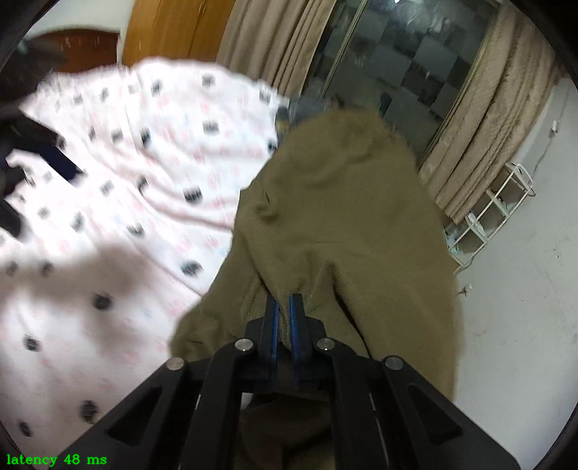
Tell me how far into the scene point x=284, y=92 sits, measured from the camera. 128.7 centimeters
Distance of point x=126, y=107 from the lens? 35.9 centimeters
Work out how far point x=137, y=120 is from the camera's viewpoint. 35.4 centimeters
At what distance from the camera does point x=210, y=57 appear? 129.5 centimeters
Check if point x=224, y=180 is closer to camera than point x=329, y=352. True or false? false
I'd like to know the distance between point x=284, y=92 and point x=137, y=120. 125.2 centimeters
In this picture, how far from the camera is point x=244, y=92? 42.1 centimeters
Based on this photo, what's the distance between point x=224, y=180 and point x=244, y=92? 24.7 centimeters
